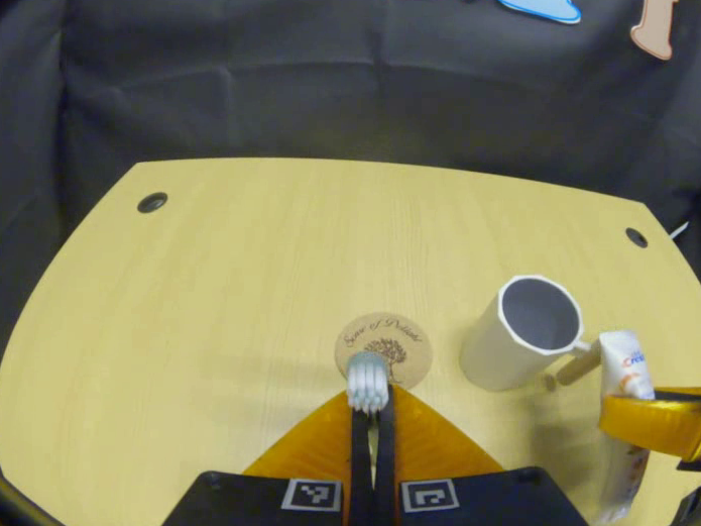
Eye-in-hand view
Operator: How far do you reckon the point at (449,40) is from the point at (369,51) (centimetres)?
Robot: It's about 12.8 centimeters.
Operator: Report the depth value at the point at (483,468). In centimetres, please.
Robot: 7.2 centimeters or so.
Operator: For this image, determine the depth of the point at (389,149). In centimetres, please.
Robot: About 54.4 centimeters.
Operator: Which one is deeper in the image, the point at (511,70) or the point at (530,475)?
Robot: The point at (511,70), by depth.
